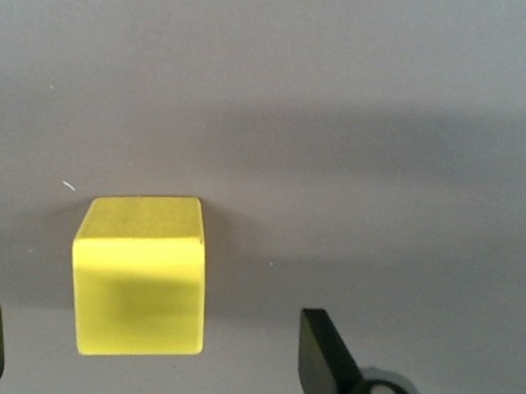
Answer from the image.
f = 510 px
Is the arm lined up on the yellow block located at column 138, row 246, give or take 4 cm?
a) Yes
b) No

a

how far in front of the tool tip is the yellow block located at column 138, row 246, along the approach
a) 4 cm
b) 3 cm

b

